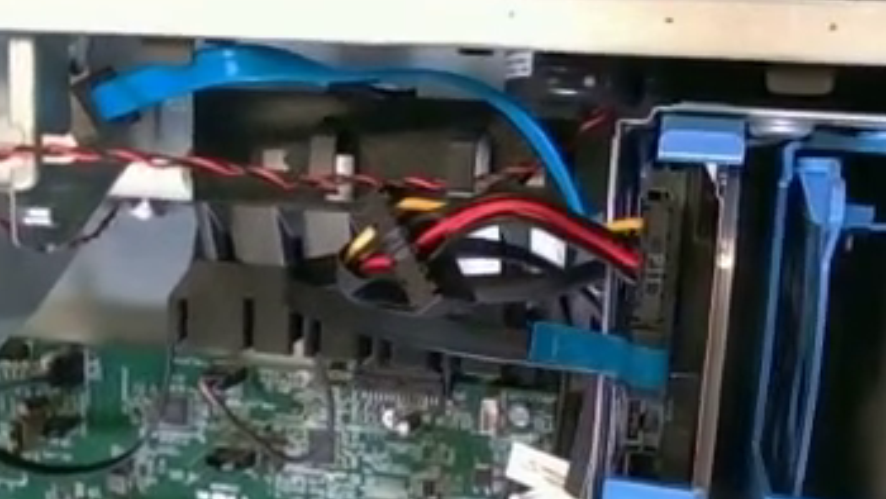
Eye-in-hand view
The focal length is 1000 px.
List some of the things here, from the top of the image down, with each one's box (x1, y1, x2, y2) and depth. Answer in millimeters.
blue flat cable: [89, 43, 590, 215], 220 mm
blue flat cable: [527, 322, 668, 393], 194 mm

